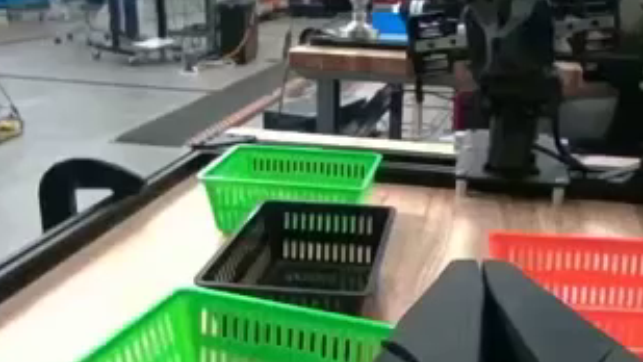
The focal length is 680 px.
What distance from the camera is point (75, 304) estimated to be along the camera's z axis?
522 millimetres

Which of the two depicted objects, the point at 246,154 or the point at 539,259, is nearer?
the point at 539,259

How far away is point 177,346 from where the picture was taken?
0.414m

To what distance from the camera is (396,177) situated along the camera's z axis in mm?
780

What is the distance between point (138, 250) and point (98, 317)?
4.46 inches

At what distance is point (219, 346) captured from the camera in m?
0.421

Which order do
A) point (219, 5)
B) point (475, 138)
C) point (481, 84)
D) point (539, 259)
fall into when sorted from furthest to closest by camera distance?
1. point (219, 5)
2. point (475, 138)
3. point (481, 84)
4. point (539, 259)

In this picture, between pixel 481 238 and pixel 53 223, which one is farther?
pixel 53 223

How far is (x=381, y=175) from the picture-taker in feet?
2.580

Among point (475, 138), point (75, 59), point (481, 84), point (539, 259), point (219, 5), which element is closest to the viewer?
point (539, 259)

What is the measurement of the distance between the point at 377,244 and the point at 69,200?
1.071 ft

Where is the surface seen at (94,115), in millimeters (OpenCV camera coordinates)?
(-1348, -398, 4335)

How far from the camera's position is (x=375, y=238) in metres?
0.561

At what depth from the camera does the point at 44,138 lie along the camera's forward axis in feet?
12.777

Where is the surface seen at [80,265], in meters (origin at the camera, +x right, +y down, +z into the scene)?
(-0.193, 0.069, 0.587)

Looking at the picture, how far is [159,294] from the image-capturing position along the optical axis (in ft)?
1.759

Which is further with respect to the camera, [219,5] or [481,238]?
[219,5]

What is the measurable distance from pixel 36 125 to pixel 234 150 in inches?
148.62

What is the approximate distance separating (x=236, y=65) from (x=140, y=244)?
16.792 feet

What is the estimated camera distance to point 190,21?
5623mm

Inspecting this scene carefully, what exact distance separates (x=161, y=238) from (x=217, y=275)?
0.167 meters

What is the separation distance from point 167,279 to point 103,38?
18.322ft

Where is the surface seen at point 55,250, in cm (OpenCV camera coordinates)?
(-21.4, 5.7, 59.0)
